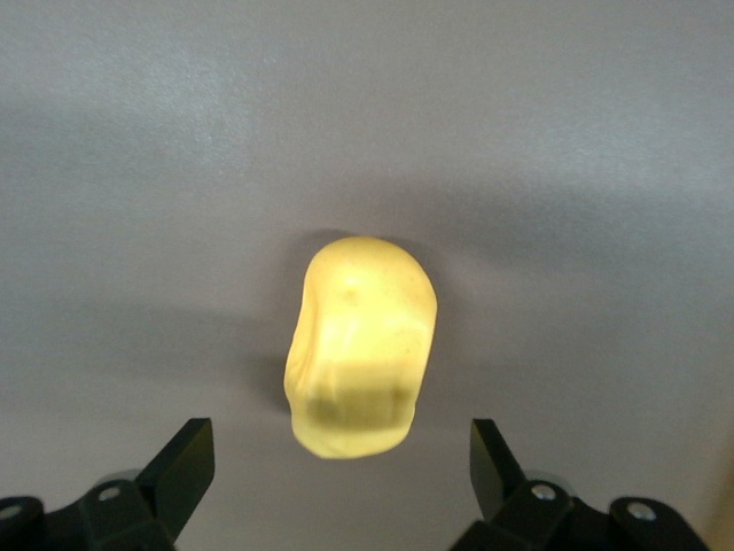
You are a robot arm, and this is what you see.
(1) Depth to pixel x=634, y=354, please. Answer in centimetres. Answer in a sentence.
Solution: The camera sees pixel x=634, y=354 at a depth of 20 cm.
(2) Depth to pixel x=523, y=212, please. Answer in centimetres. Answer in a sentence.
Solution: The camera sees pixel x=523, y=212 at a depth of 18 cm.
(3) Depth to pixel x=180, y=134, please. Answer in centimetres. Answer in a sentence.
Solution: The camera sees pixel x=180, y=134 at a depth of 18 cm.
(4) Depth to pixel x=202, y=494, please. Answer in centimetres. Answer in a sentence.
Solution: The camera sees pixel x=202, y=494 at a depth of 14 cm.
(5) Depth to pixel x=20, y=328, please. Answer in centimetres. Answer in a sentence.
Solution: The camera sees pixel x=20, y=328 at a depth of 20 cm.
